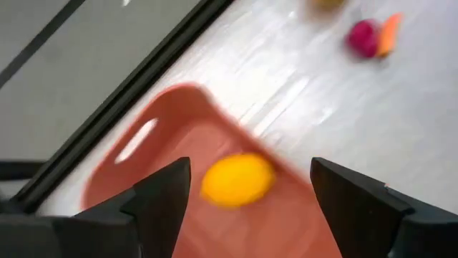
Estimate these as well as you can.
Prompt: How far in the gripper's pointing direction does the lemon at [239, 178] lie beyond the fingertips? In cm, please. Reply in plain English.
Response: I'd say 7.5 centimetres.

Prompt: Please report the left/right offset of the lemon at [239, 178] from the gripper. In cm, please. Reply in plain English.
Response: Roughly 0.3 centimetres left.

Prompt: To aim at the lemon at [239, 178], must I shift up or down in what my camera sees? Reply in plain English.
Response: Go down.

